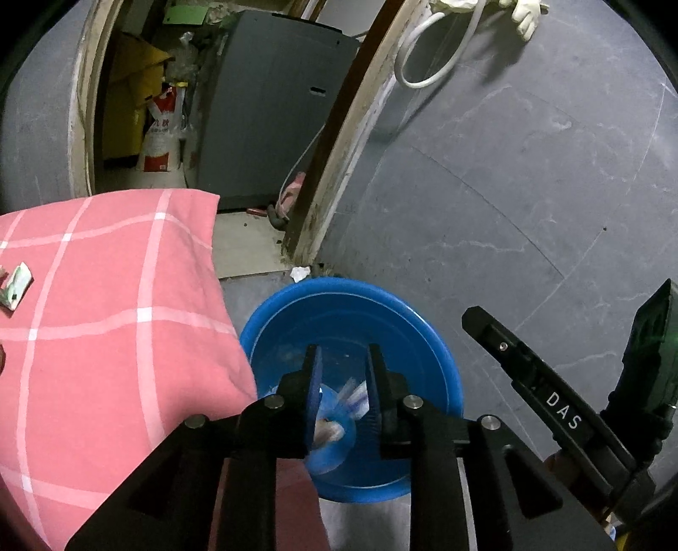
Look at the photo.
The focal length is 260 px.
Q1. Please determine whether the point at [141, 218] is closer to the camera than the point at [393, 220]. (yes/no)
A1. Yes

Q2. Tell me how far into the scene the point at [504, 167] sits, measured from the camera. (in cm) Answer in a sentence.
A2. The point at [504, 167] lies at roughly 44.7 cm from the camera.

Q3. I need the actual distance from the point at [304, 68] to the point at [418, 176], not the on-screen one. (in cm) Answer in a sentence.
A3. Measured point to point, the point at [304, 68] and the point at [418, 176] are 60.2 cm apart.

